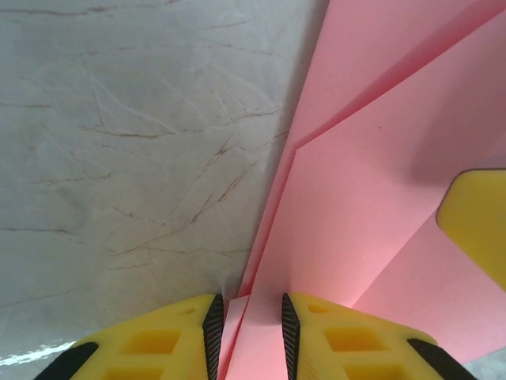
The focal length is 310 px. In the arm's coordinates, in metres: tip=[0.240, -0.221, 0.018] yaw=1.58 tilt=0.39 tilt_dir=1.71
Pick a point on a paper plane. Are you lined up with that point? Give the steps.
Paper plane: at (356, 197)
Spot straight below the gripper: (248, 304)
Offset right in the picture ≈ 0.031 m
Offset up in the picture ≈ 0.032 m
Picture right, in the arm's axes = (cos(yaw), sin(yaw)) = (cos(1.58), sin(1.58)) = (-0.009, 1.000)
Picture up, in the arm's axes = (-sin(yaw), cos(yaw)) = (-1.000, -0.009)
Move = offset right × picture right + offset up × picture up = 0.031 × (-0.009, 1.000) + 0.032 × (-1.000, -0.009) = (-0.032, 0.031) m
New position = tip + move = (0.240, -0.221) + (-0.032, 0.031) = (0.208, -0.190) m
Length of the move = √((-0.032)² + 0.031²) = 0.045 m
Lined up (within 0.02 m)? 0.045 ≥ 0.02, so no
